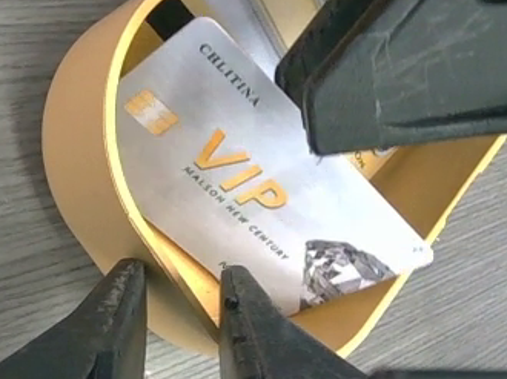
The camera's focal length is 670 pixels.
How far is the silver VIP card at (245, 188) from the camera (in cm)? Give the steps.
True size ≈ 8.0 cm
Opposite edges: (132, 69), (346, 293)
Size in pixels = sqrt((346 - 132)^2 + (293 - 69)^2) = 310 px
Distance from the camera = focal length * true size / size in pixels = 670 * 8.0 / 310 = 17.3 cm
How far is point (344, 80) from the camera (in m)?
0.110
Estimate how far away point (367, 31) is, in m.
0.108
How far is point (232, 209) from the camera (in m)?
0.168
